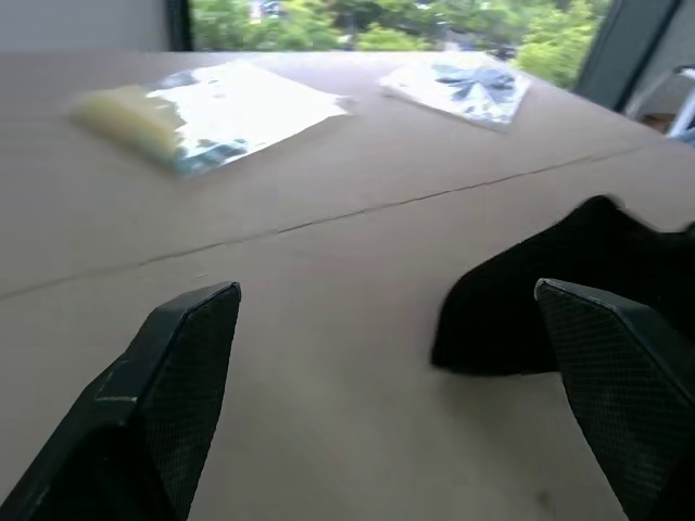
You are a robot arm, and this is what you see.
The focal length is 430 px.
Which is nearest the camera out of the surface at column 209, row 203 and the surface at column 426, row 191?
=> the surface at column 209, row 203
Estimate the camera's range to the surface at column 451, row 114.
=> 19.3 inches
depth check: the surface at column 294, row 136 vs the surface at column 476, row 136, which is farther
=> the surface at column 476, row 136
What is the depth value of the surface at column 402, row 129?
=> 17.1 inches
